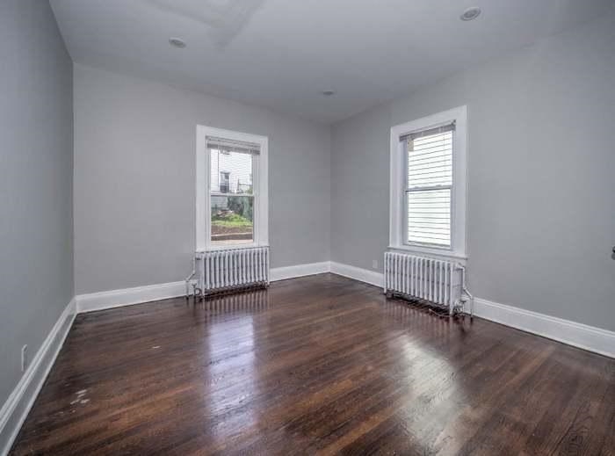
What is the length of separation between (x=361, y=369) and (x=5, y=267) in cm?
232

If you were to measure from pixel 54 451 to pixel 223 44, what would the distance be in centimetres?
338

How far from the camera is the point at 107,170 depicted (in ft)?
11.7

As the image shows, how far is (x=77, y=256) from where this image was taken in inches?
134

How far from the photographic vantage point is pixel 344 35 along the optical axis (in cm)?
282

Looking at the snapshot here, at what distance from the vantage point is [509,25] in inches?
104

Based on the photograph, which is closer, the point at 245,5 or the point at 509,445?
the point at 509,445

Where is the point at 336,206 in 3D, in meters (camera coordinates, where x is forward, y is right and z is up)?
(5.57, 0.55, 0.42)

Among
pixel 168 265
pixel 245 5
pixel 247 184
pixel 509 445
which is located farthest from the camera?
pixel 247 184

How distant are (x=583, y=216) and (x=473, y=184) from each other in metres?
1.05

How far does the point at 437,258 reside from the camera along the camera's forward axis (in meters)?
3.75

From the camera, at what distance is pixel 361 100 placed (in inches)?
174

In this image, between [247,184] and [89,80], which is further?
[247,184]

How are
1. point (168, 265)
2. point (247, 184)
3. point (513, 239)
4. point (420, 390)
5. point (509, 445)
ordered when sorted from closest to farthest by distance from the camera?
point (509, 445) < point (420, 390) < point (513, 239) < point (168, 265) < point (247, 184)

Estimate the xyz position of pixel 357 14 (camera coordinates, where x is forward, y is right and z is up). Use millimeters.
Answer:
(2527, 431, 1853)

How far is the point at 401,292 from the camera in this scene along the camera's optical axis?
4039mm

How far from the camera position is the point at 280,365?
229 centimetres

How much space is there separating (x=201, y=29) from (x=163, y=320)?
2.99 meters

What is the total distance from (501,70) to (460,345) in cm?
289

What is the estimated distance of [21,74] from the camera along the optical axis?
1.81 metres

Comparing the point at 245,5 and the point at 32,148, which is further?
the point at 245,5

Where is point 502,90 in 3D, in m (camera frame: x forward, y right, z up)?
(3.13, 2.10, 1.48)

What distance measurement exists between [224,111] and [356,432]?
14.1 ft
